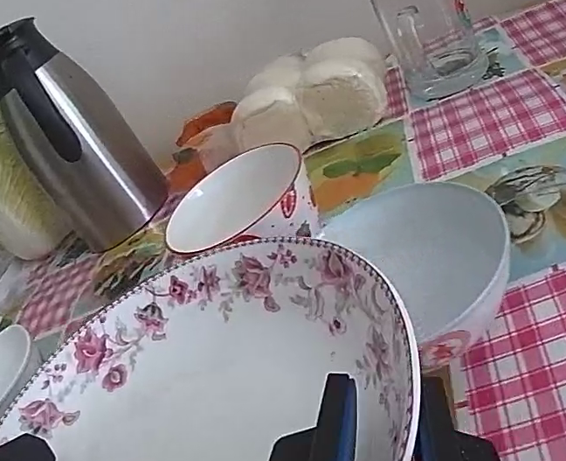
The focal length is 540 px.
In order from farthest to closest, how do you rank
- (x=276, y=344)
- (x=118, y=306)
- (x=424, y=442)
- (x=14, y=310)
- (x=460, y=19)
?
(x=14, y=310) > (x=460, y=19) > (x=118, y=306) > (x=276, y=344) > (x=424, y=442)

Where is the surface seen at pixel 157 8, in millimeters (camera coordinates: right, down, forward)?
(-169, -282, 639)

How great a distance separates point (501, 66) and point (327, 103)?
16.8 cm

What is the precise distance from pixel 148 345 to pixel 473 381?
5.84 inches

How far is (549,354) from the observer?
0.221 m

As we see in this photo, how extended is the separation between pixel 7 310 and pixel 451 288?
59.9 cm

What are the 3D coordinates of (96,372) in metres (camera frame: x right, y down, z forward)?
(-0.080, 0.057, 0.210)

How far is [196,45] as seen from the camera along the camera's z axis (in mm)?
665

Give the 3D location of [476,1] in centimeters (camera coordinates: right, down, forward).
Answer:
(22.9, -28.7, 58.9)

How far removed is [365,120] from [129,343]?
328 mm

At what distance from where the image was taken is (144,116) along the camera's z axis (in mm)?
728

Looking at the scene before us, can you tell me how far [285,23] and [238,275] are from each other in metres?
0.513

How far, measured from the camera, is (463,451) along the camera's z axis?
8.7 centimetres

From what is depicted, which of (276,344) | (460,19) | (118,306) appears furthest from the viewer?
(460,19)

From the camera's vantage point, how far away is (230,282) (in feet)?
0.678

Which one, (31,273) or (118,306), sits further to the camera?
(31,273)

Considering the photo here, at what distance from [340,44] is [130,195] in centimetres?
27.6

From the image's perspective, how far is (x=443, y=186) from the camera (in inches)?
10.61

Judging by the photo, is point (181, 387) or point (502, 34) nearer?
point (181, 387)

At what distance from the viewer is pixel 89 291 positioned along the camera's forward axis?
0.526 meters

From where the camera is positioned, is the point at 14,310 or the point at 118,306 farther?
the point at 14,310

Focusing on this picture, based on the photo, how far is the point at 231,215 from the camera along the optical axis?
1.349 feet

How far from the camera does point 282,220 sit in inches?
13.18
